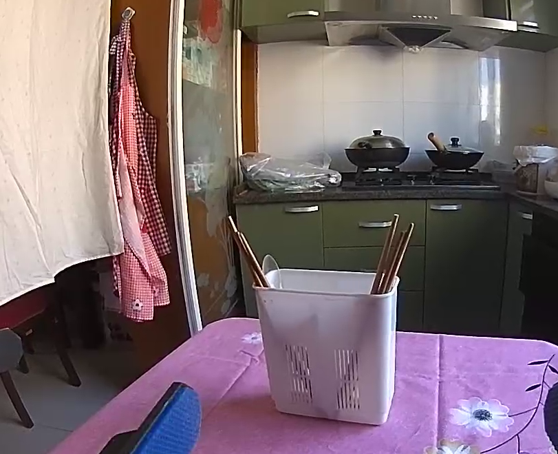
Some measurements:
Q: Between the spot at pixel 343,215 and the spot at pixel 62,228, how far is it?
a. 1.9 feet
b. 2.7 feet
c. 3.9 feet
d. 1.3 feet
A: c
Q: Which sits closer to the camera, the spot at pixel 62,228 or the spot at pixel 357,105, in this frame?
a. the spot at pixel 357,105
b. the spot at pixel 62,228
A: b
Q: What's the z-distance of the spot at pixel 171,256 from the camera?
a. 27.1 feet
b. 15.1 feet
c. 8.5 feet
d. 4.7 feet
A: d
